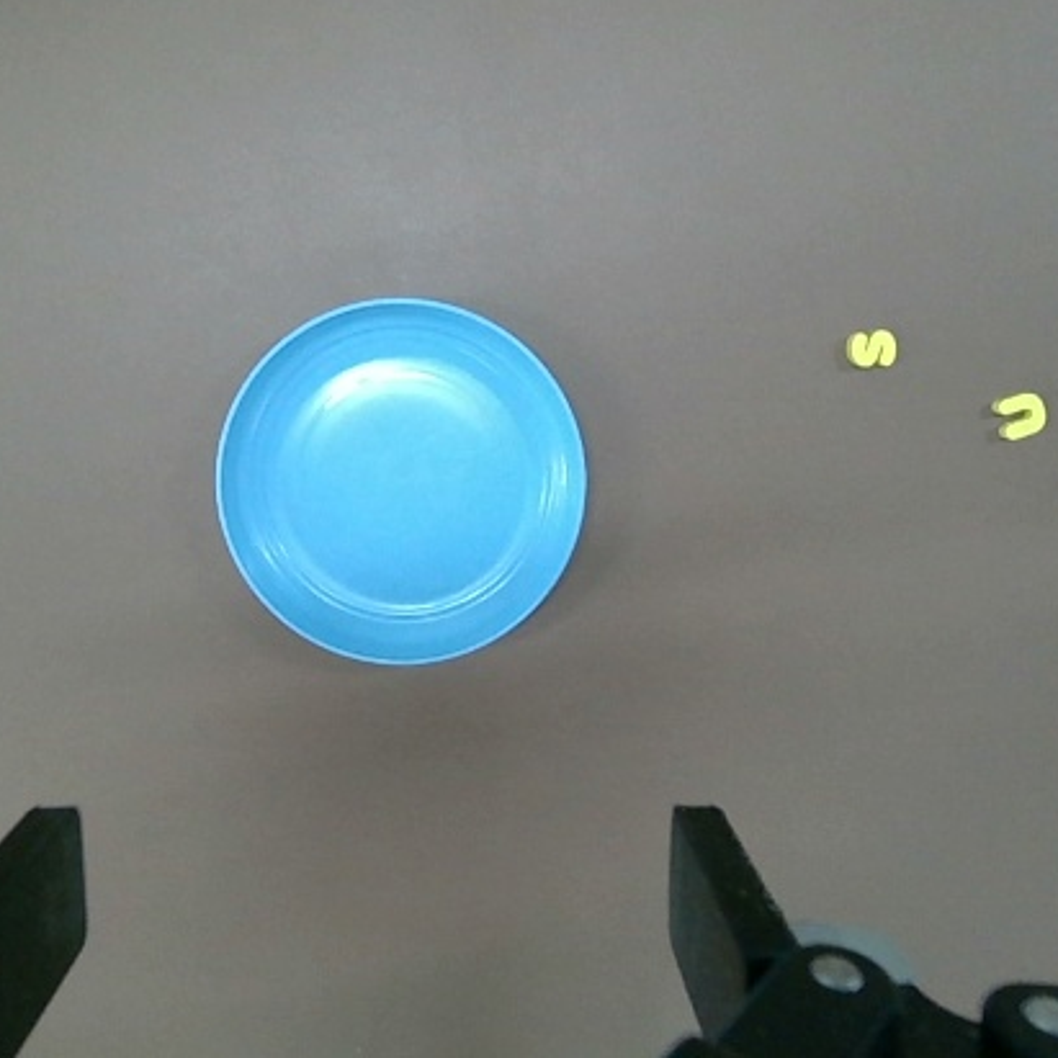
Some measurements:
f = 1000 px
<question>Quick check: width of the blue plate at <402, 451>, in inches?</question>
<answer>8 in</answer>
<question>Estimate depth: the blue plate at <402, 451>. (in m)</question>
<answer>0.55 m</answer>
